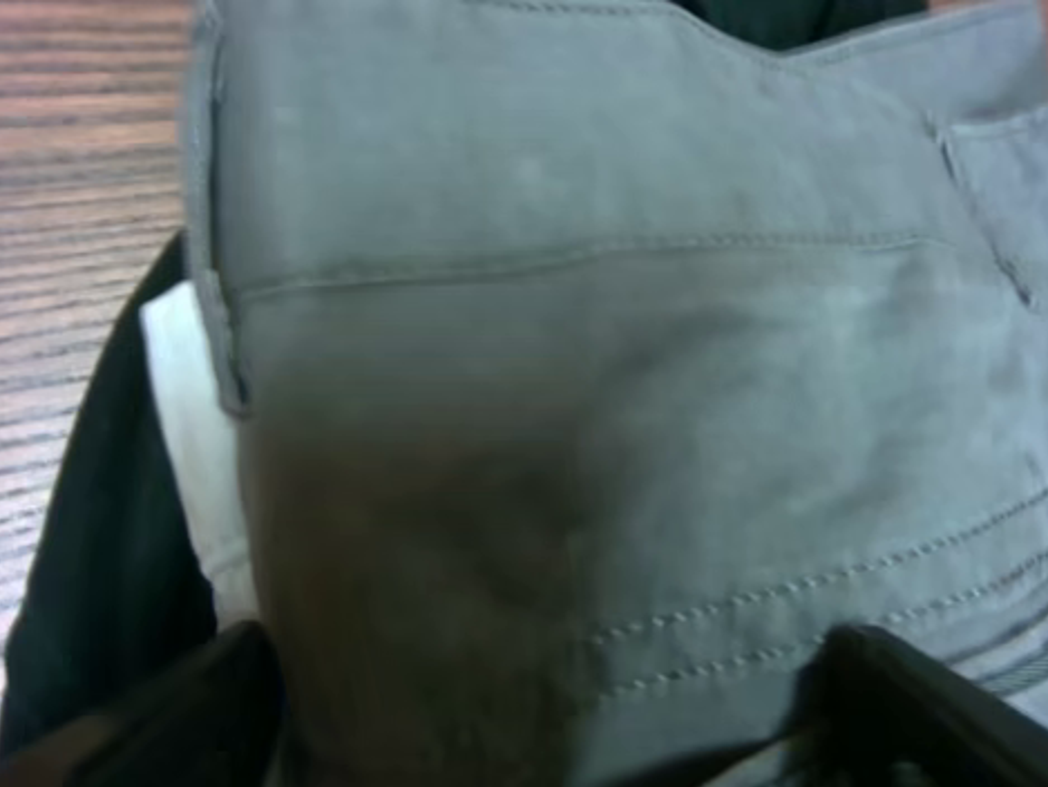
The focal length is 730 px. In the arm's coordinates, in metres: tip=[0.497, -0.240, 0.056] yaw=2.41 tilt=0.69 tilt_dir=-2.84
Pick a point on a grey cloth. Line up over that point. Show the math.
Grey cloth: at (745, 345)
Where the gripper would land: (555, 666)
Error right in the image ~ 0.020 m
Error up in the image ~ 0.041 m
Image right, in the arm's axes = (cos(yaw), sin(yaw)) = (cos(2.41), sin(2.41)) = (-0.744, 0.668)
Image up, in the arm's axes = (-sin(yaw), cos(yaw)) = (-0.668, -0.744)
Move = error right * image right + error up * image up = 0.020 * (-0.744, 0.668) + 0.041 * (-0.668, -0.744) = (-0.042, -0.017) m
Target = tip + move = (0.497, -0.240) + (-0.042, -0.017) = (0.455, -0.257) m
Distance to move = sqrt((-0.042)**2 + (-0.017)**2) = 0.045 m
Lined up already (within 0.02 m)? 0.045 >= 0.02, so no
